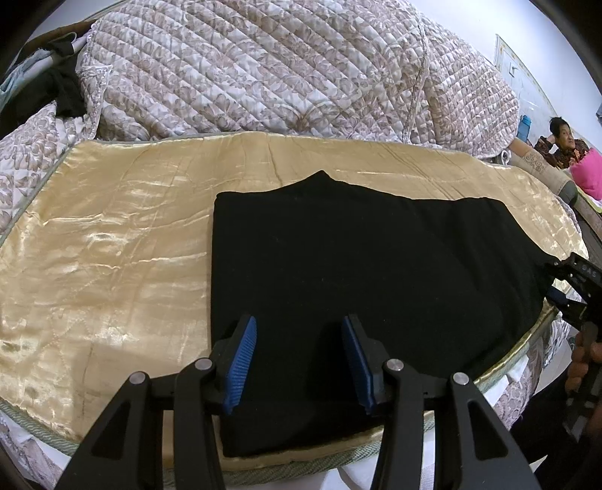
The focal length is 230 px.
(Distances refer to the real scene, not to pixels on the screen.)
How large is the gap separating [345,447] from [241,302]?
101mm

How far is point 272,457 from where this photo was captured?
78 mm

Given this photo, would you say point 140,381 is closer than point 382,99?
Yes

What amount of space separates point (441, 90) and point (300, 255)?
633 mm

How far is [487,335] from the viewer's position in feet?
0.405

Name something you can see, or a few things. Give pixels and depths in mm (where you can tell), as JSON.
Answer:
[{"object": "person", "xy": [563, 145]}, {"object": "golden satin bed cover", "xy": [113, 245], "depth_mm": 172}, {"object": "black pants", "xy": [358, 264], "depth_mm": 161}, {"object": "crumpled quilted floral blanket", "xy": [263, 68], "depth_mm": 358}]

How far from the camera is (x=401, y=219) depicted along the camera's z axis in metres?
0.206

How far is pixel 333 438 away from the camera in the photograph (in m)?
0.085

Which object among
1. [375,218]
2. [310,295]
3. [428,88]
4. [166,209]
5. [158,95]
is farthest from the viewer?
[428,88]

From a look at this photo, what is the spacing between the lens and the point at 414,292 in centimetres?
14.8

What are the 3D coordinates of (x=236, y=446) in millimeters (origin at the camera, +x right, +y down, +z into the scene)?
(-28, 86, 78)

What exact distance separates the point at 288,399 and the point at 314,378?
0.70 inches

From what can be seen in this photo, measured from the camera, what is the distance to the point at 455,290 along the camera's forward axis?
0.152 metres

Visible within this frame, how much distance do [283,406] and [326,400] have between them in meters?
0.022

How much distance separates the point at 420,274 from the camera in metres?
0.160

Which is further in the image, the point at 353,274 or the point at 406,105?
the point at 406,105

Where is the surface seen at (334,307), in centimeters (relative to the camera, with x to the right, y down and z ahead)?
(2.3, 2.9, 13.7)

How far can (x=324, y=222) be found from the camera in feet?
0.610
